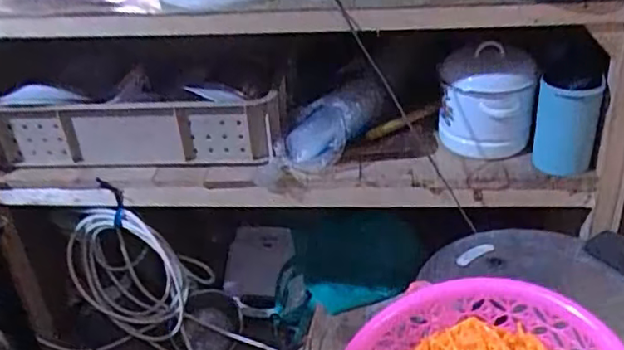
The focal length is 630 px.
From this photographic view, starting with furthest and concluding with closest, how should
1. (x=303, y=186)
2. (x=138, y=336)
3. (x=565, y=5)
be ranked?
(x=138, y=336) > (x=303, y=186) > (x=565, y=5)

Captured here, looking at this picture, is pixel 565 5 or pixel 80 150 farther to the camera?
pixel 80 150

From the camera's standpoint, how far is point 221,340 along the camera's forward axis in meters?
1.468

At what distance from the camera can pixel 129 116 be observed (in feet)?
4.137

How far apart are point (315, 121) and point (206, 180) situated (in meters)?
0.244

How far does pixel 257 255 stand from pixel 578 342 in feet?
3.921

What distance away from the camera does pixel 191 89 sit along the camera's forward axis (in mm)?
1210

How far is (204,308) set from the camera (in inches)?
58.50

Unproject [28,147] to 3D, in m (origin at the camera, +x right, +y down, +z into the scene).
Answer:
(-0.595, -0.058, 1.334)

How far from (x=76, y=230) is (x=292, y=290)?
1.827ft

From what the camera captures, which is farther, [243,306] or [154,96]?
[243,306]

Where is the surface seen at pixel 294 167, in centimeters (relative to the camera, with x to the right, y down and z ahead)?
(-3.4, -1.3, 121.9)

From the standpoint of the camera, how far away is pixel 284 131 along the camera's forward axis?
49.19 inches

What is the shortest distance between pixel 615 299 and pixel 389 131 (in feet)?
1.805

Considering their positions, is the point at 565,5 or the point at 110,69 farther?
the point at 110,69

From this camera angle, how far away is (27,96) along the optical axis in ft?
4.255

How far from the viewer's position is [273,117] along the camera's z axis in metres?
1.202

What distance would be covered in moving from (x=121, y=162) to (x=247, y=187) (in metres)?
0.280

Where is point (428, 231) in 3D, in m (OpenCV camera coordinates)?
(0.262, 0.129, 1.409)

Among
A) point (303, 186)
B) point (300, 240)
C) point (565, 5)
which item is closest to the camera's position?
point (565, 5)

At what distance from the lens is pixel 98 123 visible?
1.281 meters

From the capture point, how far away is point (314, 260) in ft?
5.316

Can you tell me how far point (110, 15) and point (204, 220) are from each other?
62.1 centimetres
